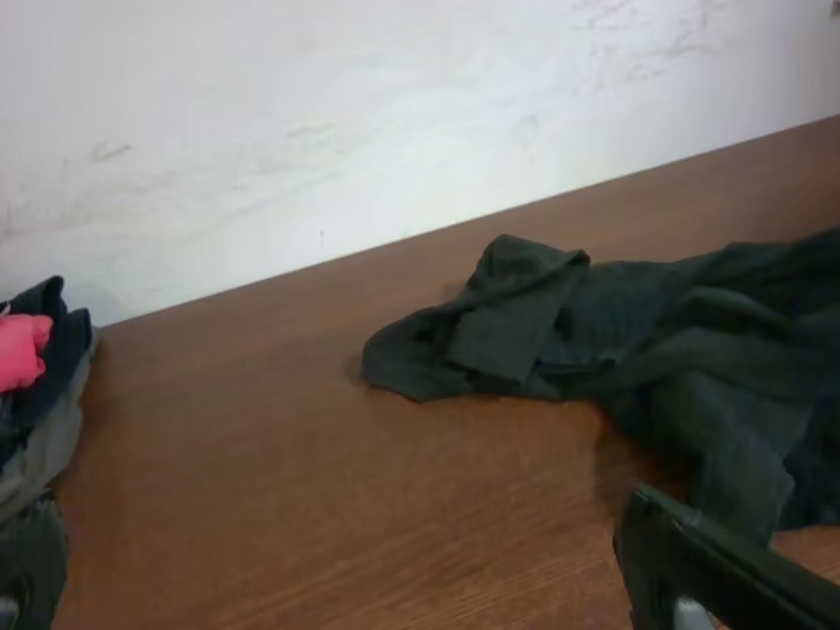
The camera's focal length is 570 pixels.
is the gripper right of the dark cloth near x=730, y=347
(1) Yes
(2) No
2
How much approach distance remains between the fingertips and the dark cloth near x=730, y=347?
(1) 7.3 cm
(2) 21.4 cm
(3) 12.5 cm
2
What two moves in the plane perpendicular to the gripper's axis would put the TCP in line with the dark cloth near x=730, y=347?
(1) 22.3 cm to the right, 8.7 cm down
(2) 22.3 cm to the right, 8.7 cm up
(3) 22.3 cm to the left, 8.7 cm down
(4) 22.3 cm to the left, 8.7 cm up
1
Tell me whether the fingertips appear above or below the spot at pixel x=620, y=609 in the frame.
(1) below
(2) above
2
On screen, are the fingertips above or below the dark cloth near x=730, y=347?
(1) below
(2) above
1
